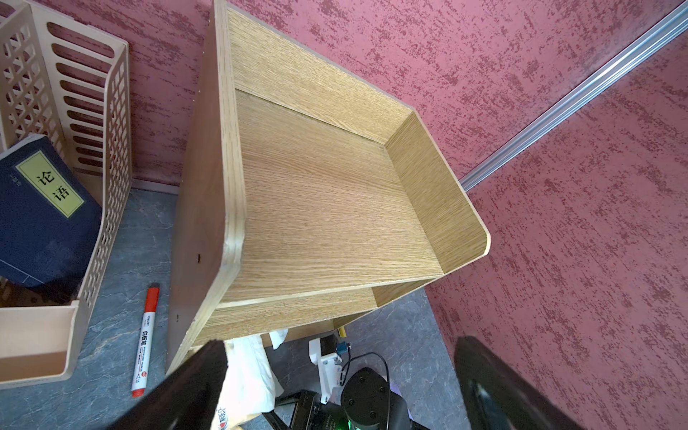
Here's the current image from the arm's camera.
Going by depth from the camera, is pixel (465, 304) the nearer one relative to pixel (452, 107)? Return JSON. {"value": false}
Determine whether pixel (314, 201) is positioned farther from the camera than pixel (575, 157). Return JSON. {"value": false}
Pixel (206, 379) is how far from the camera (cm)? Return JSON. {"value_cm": 8.2}
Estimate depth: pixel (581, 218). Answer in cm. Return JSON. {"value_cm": 58.8}
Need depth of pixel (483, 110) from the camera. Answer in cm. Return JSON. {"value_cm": 59.0}
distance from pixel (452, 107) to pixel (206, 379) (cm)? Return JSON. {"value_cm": 63.0}
